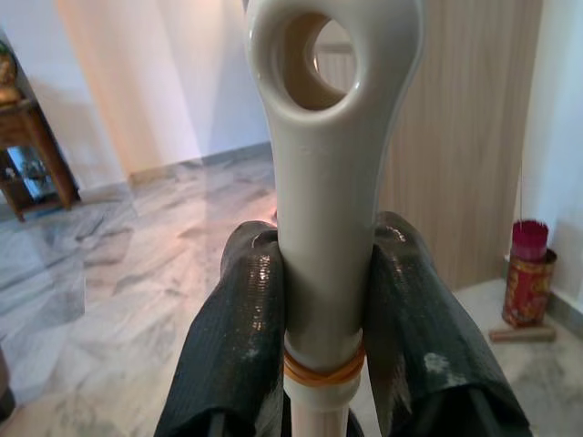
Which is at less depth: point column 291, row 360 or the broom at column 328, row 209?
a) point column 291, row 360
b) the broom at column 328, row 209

b)

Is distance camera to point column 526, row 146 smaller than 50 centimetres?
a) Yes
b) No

b)

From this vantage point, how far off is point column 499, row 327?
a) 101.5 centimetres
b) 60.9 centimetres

a)

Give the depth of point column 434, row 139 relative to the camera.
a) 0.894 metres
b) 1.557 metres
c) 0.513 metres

a)

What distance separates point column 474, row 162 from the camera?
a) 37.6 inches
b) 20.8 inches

a)

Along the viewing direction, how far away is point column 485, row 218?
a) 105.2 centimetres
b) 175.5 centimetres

a)

